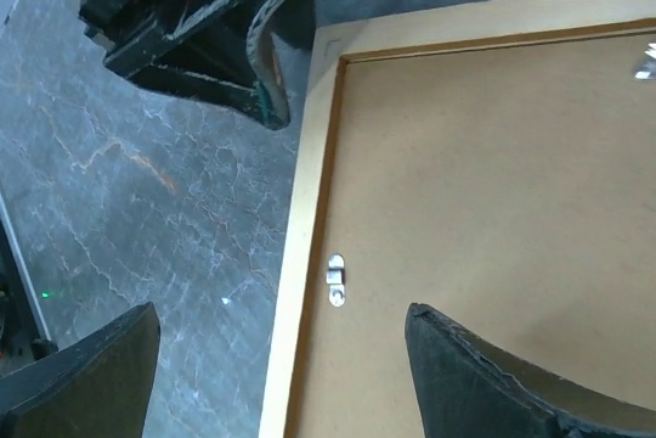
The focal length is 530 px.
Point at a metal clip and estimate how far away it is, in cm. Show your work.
Position in the image: (337, 265)
Edge pixels: (334, 254), (336, 306)
Span in pixels = √((336 - 334)² + (306 - 254)²) = 52 px
True span ≈ 2.3 cm
Depth = focal length × true span / span in pixels = 530 × 2.3 / 52 = 23.4 cm
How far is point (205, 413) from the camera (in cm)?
29.8
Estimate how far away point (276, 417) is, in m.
0.248
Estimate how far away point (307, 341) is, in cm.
24.6
